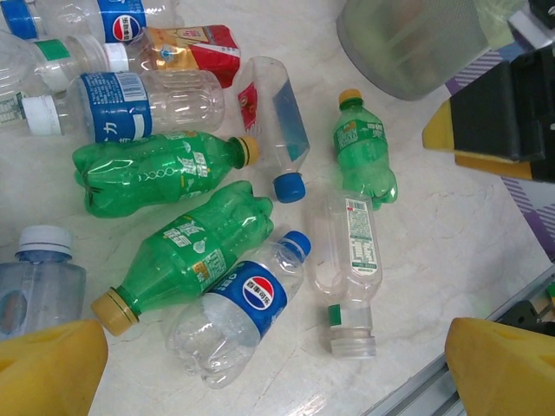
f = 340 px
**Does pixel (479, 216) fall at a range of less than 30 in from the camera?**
Yep.

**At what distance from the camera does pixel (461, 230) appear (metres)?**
That's 0.502 m.

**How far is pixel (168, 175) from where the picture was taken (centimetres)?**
27.3 cm or so.

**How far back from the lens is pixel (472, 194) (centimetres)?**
I'd say 55.2 cm.

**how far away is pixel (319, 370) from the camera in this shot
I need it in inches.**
Approximately 12.7 in.

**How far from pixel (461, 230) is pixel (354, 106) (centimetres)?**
I get 25.0 cm.

